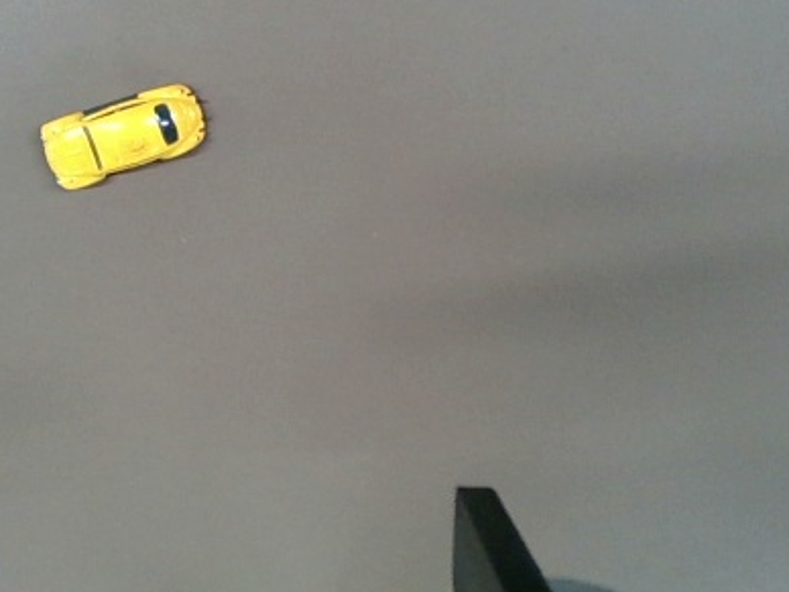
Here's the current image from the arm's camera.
Query: For a straight-on approach to the yellow beetle car seen at [123, 141], what lateral and vertical repositioning does the gripper need first in meters?
Result: left 0.086 metres / up 0.068 metres
Query: From the fingertips, how far forward (along the gripper axis) is the yellow beetle car seen at [123, 141] in meters?
Result: approximately 0.344 metres
